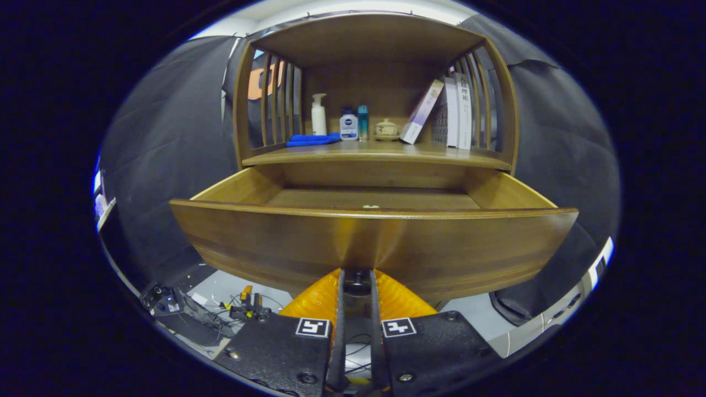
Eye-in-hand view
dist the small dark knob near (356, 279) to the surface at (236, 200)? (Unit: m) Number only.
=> 0.265
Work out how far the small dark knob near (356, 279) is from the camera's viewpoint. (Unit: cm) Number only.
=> 12.1
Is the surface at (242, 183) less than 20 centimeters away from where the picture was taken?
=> no
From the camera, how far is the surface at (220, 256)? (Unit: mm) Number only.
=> 159
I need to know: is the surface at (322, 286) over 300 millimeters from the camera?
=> no
